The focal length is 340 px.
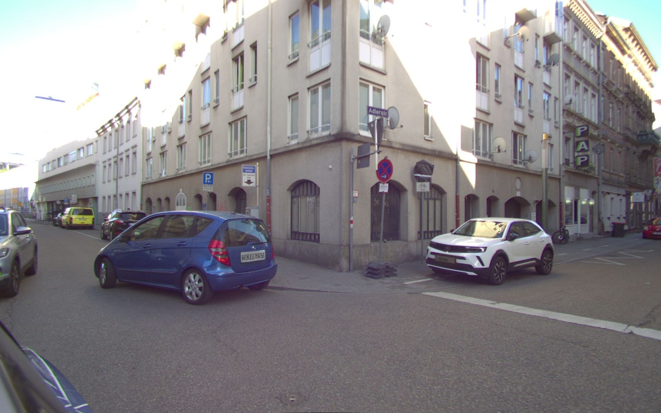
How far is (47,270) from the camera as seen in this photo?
9208 mm

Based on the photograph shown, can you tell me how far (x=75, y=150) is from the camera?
144 ft

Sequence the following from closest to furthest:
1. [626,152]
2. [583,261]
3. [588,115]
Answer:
1. [583,261]
2. [588,115]
3. [626,152]

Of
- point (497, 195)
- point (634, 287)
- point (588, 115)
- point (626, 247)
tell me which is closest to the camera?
point (634, 287)

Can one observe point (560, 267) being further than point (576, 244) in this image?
No

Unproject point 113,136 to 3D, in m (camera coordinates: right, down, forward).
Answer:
(-20.33, -6.45, 32.92)

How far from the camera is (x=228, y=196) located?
14600 millimetres

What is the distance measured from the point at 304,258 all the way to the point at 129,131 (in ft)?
85.3

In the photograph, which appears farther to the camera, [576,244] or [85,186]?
[85,186]

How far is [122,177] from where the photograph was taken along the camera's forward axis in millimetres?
29890

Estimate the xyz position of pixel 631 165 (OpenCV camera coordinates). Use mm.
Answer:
(26198, -3322, 29426)

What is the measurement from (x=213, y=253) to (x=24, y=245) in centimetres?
469

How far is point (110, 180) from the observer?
34.1m

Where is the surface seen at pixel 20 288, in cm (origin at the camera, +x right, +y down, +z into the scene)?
(-590, 157, 663)

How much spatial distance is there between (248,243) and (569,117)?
72.0 feet

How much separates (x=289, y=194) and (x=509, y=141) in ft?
34.4

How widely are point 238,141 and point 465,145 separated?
8.96 metres

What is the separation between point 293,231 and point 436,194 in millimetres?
5175

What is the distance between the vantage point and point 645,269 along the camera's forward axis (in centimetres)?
1055

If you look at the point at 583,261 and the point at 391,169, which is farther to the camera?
the point at 583,261

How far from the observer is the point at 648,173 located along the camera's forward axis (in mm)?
34445

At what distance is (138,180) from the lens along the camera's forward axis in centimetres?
2602

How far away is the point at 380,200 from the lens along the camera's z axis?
418 inches
